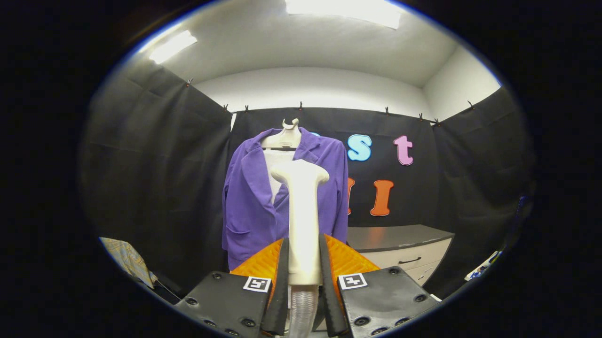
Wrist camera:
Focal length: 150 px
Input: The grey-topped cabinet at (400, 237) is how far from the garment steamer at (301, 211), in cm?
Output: approx. 63.9 cm
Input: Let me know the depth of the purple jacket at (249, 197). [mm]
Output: approx. 497 mm
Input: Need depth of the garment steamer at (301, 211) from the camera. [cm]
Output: approx. 14.4 cm
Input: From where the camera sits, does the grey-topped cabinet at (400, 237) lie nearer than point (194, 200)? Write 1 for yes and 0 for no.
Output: 1
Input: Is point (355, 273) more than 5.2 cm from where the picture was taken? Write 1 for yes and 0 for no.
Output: 1
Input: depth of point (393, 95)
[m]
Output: approx. 1.683 m
